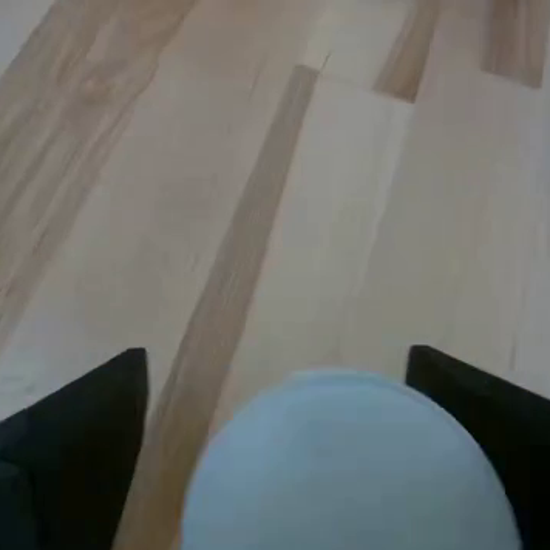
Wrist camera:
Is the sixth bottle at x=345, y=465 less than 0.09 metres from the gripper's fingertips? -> Yes.
